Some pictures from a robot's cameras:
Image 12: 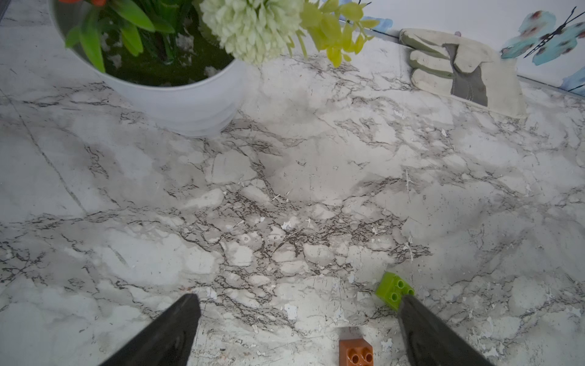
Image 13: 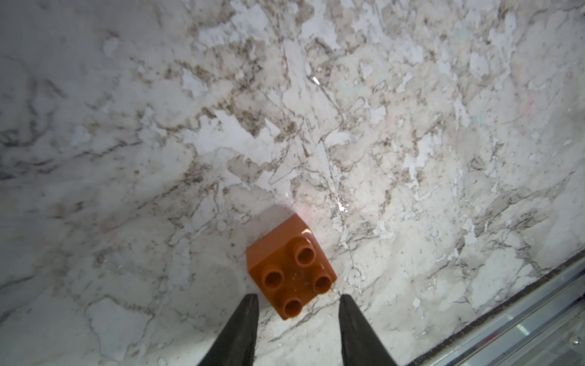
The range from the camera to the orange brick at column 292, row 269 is 92 millimeters.
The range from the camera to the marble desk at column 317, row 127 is 104 millimeters.
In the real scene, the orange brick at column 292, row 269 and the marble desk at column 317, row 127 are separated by 65 millimeters, point to point.
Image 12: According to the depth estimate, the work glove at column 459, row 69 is 355 millimeters from the camera.
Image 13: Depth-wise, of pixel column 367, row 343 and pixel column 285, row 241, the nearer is pixel column 367, row 343.
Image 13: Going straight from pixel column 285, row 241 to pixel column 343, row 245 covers 45 millimeters.
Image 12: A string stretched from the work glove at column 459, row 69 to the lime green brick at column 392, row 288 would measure 365 millimeters.
